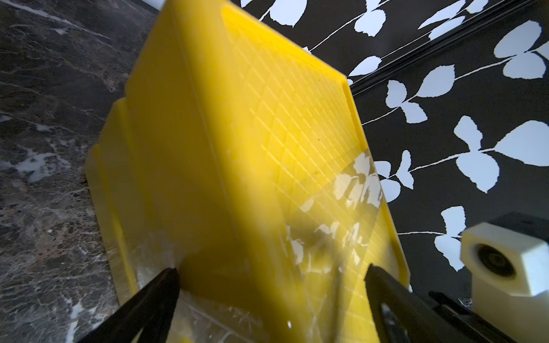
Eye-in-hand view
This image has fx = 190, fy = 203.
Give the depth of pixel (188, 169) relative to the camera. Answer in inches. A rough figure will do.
3 in
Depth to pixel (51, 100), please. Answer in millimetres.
197 mm
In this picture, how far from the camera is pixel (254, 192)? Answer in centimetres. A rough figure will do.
6 cm
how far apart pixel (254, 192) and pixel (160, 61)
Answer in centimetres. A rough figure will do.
6 cm
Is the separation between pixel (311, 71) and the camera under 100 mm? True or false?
false
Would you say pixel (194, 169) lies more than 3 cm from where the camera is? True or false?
true
